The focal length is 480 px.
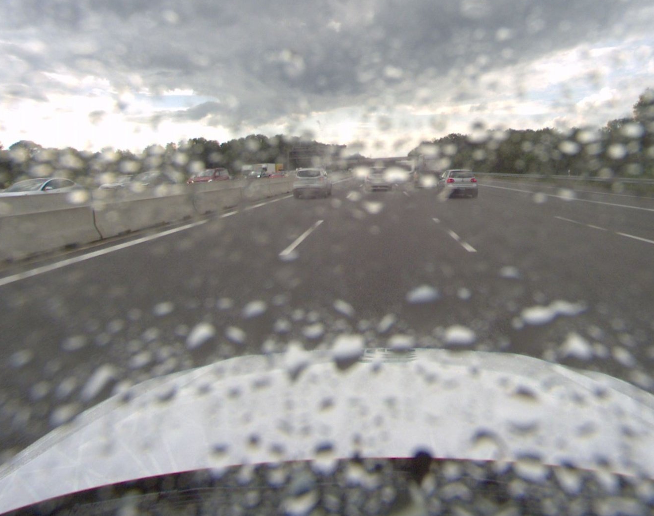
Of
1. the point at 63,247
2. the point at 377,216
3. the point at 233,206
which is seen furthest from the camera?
the point at 233,206

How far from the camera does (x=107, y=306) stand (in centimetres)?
594

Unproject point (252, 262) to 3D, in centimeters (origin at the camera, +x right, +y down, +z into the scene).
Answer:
(-122, 4, 836)

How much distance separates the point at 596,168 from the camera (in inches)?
2227

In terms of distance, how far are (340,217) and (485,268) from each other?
8.77 m

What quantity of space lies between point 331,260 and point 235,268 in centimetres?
156

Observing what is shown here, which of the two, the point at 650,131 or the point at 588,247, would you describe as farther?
the point at 650,131

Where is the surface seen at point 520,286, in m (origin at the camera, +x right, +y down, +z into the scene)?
(2.50, 0.35, 6.13)

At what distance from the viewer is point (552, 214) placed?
48.4ft

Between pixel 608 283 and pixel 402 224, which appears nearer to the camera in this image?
pixel 608 283

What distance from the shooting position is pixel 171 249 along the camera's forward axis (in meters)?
9.87

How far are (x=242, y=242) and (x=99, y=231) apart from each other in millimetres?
3665

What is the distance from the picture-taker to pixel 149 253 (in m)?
9.64

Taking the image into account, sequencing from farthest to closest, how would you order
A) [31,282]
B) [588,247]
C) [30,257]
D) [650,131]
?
[650,131], [30,257], [588,247], [31,282]

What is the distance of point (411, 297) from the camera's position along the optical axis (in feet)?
19.1

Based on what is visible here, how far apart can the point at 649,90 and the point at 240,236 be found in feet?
142

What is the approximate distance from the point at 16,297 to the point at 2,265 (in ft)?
9.83

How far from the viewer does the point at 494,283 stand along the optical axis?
6.30 meters

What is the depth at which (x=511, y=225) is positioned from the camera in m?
12.2

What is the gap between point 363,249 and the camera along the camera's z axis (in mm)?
9255

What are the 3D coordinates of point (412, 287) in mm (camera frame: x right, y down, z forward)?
(1127, 350, 6289)

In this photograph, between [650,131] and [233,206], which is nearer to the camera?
[233,206]

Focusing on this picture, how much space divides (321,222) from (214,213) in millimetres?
5899
